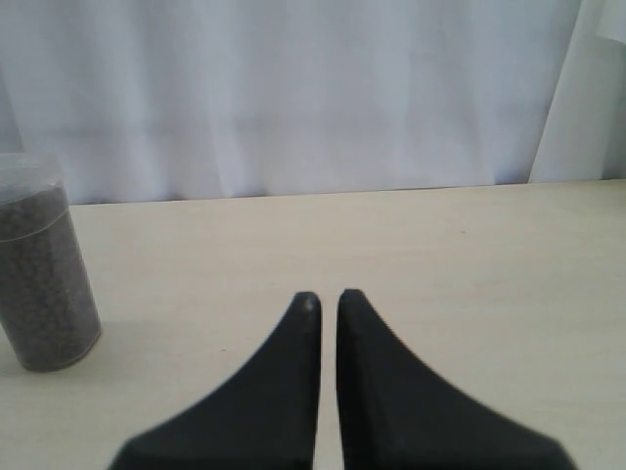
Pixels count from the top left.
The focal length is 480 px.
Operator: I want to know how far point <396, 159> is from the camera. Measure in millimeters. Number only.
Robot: 721
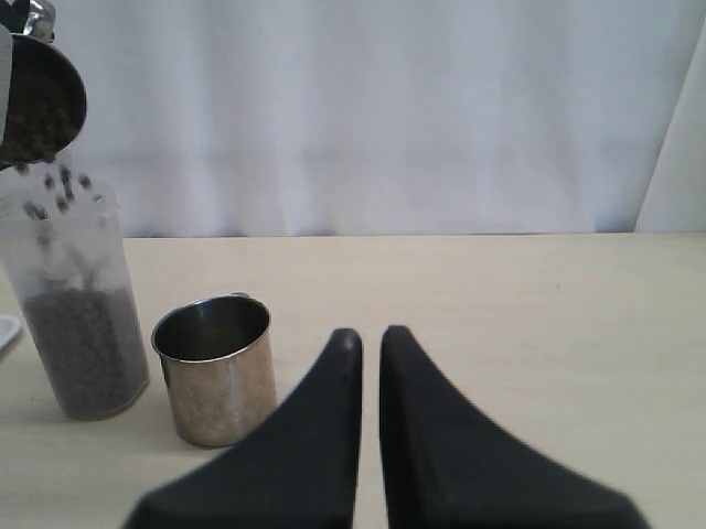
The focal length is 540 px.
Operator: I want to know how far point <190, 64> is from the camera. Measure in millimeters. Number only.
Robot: 652
